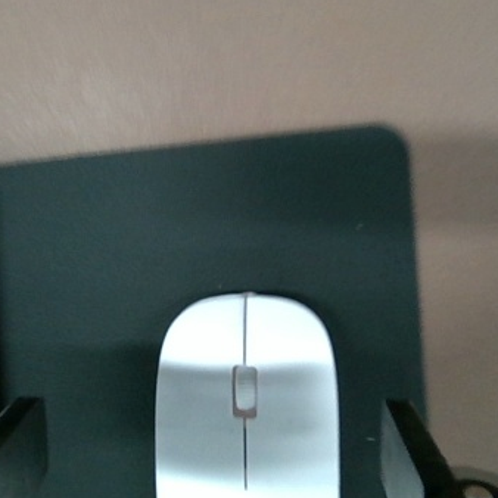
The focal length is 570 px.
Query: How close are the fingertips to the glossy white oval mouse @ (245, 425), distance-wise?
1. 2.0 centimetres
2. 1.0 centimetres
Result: 1.
